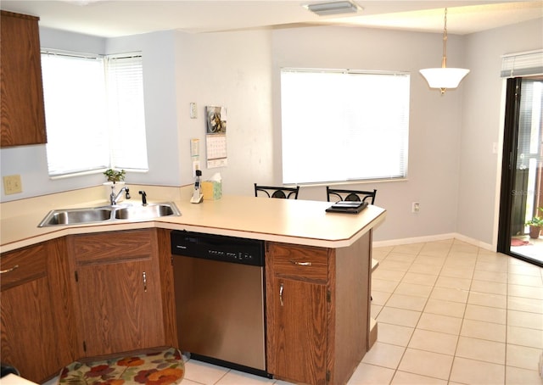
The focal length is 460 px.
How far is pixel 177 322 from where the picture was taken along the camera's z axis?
2912 mm

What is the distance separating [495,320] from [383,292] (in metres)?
0.91

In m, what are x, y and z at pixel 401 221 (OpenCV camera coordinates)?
(1.55, 0.35, 5.43)

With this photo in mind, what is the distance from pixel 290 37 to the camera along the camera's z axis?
185 inches

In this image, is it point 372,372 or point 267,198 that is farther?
point 267,198

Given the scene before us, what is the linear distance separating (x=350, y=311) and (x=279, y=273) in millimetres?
500

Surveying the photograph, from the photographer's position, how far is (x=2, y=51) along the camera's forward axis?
258cm

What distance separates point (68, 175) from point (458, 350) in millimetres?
2985

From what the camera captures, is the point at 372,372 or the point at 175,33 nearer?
the point at 372,372

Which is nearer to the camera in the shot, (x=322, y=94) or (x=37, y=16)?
(x=37, y=16)

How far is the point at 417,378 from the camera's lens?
2.69 meters

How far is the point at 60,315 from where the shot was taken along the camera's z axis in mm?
2654

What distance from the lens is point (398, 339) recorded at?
10.4ft

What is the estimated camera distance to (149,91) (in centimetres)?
346

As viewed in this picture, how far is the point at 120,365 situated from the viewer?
9.39 feet

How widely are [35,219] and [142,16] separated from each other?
144 cm

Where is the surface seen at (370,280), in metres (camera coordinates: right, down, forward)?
(0.64, 0.57, 2.94)

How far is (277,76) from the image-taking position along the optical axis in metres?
4.71

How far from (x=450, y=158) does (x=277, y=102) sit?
227cm

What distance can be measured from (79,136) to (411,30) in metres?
3.64

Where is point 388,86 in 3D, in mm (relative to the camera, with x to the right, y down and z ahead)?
(1310, -1195, 5117)

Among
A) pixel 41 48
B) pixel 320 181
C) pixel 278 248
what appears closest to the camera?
pixel 278 248

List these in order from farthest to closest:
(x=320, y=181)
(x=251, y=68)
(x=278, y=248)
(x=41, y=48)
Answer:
(x=320, y=181) → (x=251, y=68) → (x=41, y=48) → (x=278, y=248)
